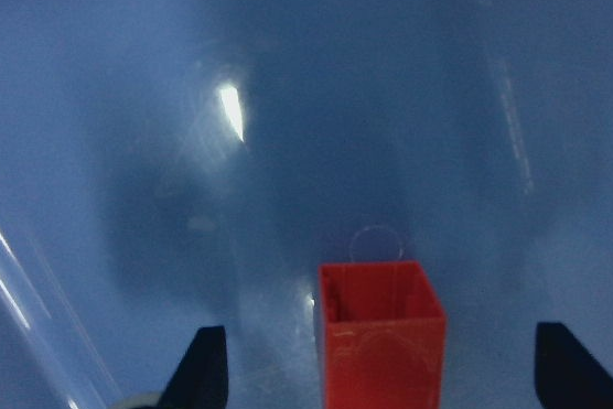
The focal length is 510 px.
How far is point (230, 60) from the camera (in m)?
0.14
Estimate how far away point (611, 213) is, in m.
0.16
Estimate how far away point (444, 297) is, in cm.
16.3
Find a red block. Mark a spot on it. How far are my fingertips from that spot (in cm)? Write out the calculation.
Where the fingertips would meet: at (377, 336), depth ≈ 16.0 cm
Red block: at (383, 311), depth ≈ 15.2 cm
Ahead = object depth - fingertip depth = 15.2 - 16.0 = -0.8 cm
Right of the fingertips ≈ 0.1 cm
Down from the fingertips ≈ -1.0 cm
Straight-line distance = sqrt(ahead^2 + right^2 + down^2) = sqrt((-0.8)^2 + 0.1^2 + (-1.0)^2) = 1.3 cm
